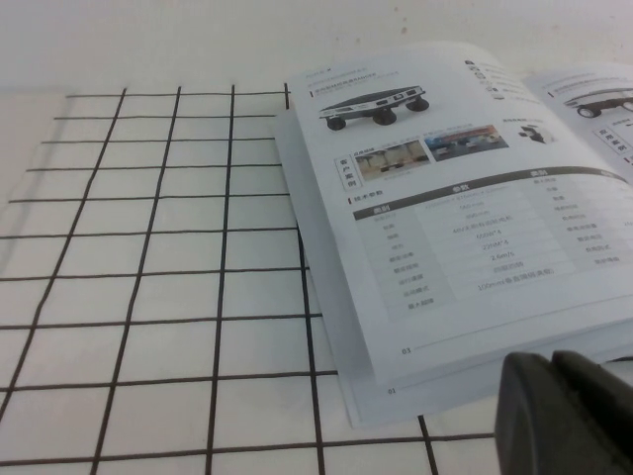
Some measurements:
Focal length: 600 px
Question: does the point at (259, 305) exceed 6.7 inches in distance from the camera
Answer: yes

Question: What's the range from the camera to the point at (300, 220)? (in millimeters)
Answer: 403 millimeters

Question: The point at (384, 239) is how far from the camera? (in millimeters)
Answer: 330 millimeters

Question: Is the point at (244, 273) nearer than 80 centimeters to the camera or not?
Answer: yes

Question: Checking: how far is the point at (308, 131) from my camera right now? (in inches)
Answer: 16.9 inches

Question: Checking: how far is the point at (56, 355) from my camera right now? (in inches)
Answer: 12.6 inches

